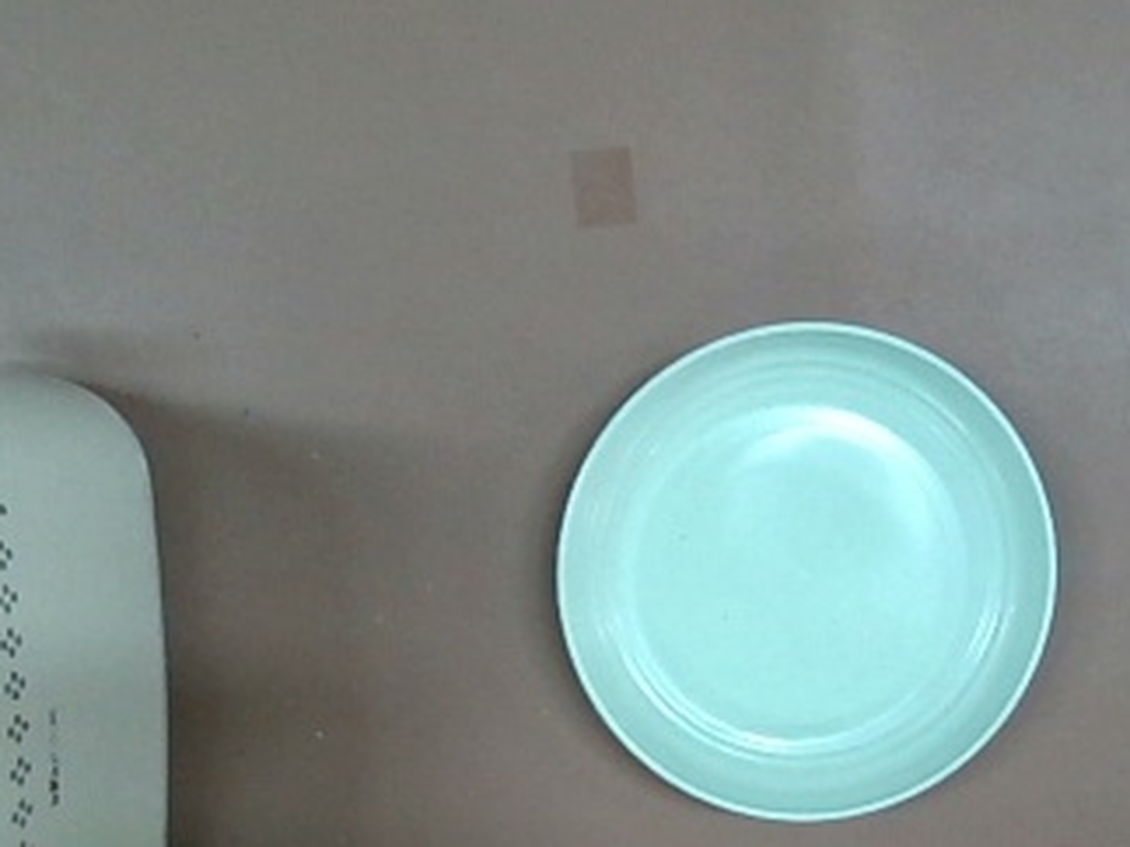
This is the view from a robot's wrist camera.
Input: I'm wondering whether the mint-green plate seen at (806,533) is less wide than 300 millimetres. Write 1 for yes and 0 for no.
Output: 1
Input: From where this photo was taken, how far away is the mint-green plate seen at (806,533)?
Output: 55 centimetres from the camera.
